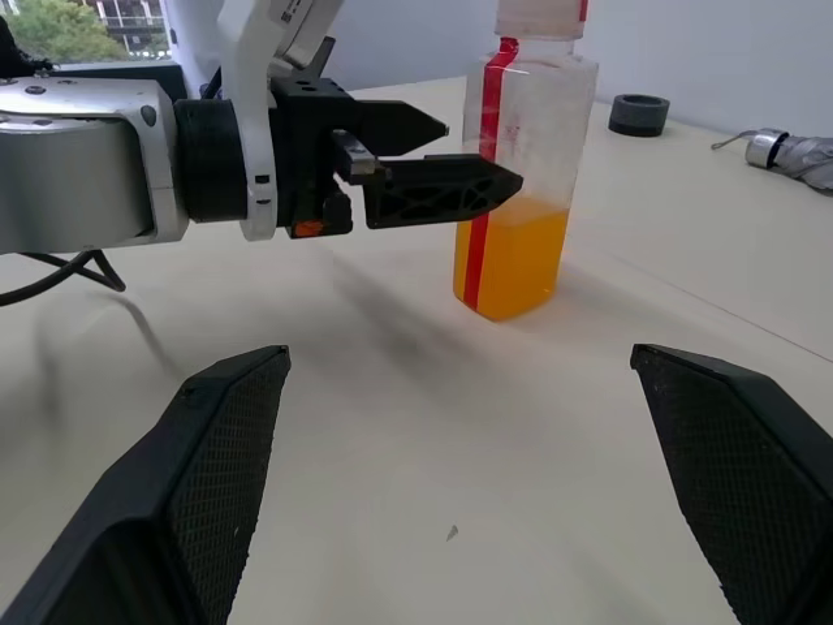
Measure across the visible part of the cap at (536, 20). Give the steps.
True size ≈ 4.1 cm
Endpoints: (497, 20), (585, 20)
Size in the image = 585 − 497 = 88 px
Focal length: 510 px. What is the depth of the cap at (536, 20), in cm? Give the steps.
Depth = focal length × true size ÷ size in the image = 510 × 4.1 ÷ 88 = 23.8 cm
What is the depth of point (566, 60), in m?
0.239
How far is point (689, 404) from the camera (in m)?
0.084
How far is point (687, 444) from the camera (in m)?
0.084
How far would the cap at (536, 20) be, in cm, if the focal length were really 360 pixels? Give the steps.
Depth = focal length × true size ÷ size in the image = 360 × 4.1 ÷ 88 = 16.8 cm
